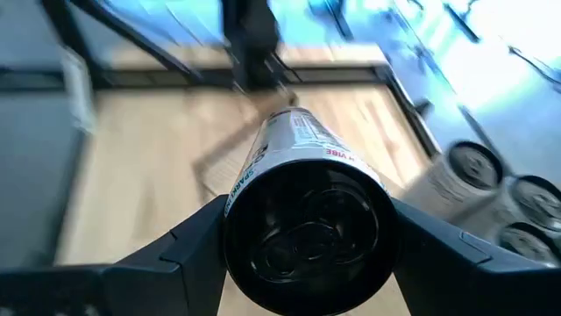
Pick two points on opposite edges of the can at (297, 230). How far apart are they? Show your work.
True span ≈ 5.5 cm
Edge pixels: (241, 291), (362, 161)
Apparent span = sqrt((362 - 241)^2 + (291 - 161)^2) = 178 px
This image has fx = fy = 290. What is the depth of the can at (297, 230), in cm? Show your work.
Depth = focal length * true span / apparent span = 290 * 5.5 / 178 = 9.0 cm
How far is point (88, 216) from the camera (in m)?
0.483
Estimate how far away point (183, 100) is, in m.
0.664
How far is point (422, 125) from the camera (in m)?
0.701
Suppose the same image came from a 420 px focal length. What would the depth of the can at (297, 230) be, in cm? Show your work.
Depth = focal length * true span / apparent span = 420 * 5.5 / 178 = 13.0 cm
